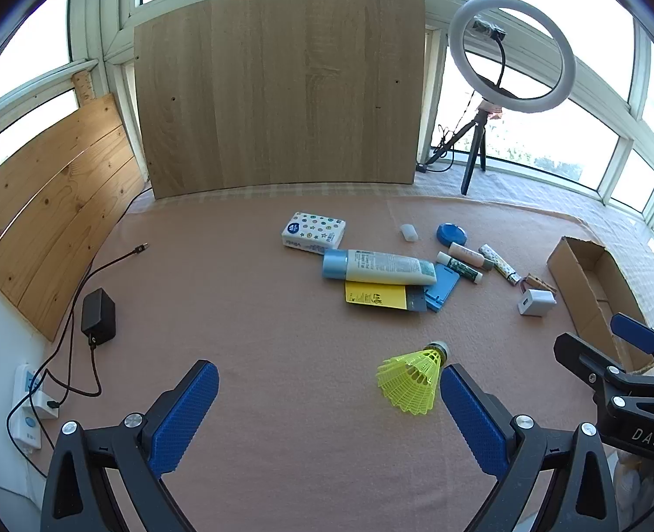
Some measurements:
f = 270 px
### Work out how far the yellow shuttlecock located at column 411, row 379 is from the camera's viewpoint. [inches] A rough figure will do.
About 9 inches.

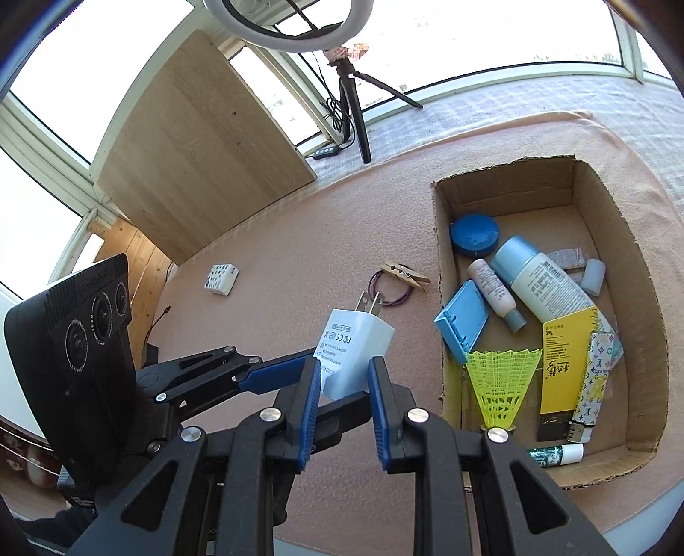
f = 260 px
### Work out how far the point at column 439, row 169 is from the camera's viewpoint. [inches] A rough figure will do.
About 13 inches.

